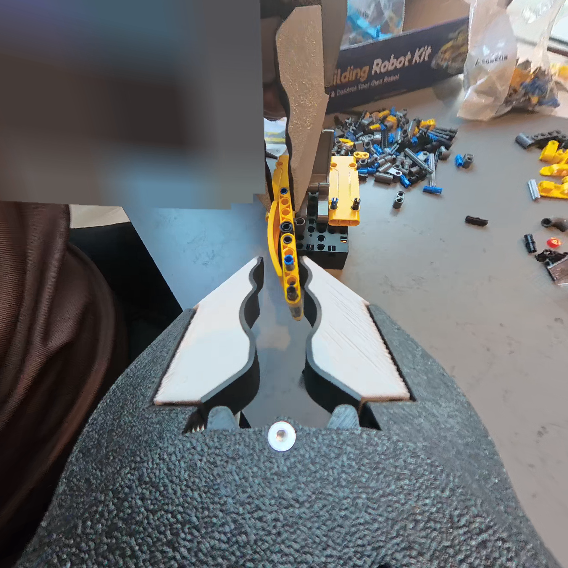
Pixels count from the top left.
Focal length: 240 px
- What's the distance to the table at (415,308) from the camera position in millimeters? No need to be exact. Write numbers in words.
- one hundred seventy-seven millimetres
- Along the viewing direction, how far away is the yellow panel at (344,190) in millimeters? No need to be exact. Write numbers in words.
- one hundred eighty-eight millimetres
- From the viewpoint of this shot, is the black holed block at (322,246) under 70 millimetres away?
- no
